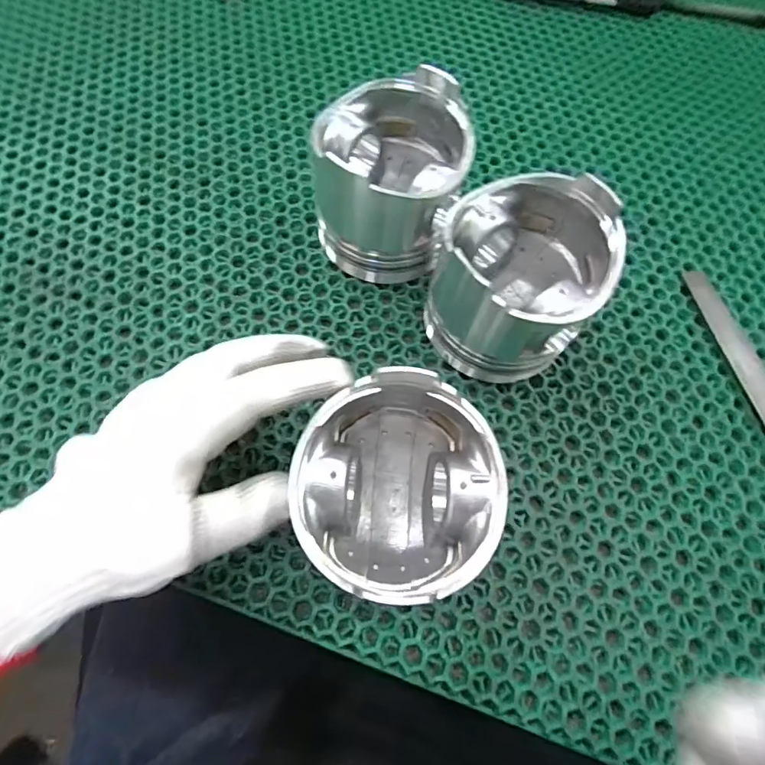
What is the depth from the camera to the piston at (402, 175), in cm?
30.0
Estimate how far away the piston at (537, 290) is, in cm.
27.8
